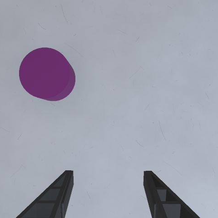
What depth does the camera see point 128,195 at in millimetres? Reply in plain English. From where the picture was taken, point 128,195 is about 295 millimeters away.
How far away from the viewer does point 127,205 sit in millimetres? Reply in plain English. The image puts point 127,205 at a depth of 295 millimeters.
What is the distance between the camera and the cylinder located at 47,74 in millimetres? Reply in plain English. Along the camera's viewing axis, the cylinder located at 47,74 is 259 millimeters out.
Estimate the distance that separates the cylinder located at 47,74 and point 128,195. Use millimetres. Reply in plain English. Going straight from the cylinder located at 47,74 to point 128,195 covers 172 millimeters.
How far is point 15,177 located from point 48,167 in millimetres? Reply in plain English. The segment joining point 15,177 and point 48,167 has a length of 42 millimeters.
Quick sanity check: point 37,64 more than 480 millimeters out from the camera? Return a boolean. false
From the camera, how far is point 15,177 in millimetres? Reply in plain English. The image puts point 15,177 at a depth of 296 millimeters.
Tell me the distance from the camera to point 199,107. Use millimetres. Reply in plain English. From the lens, point 199,107 is about 299 millimeters away.
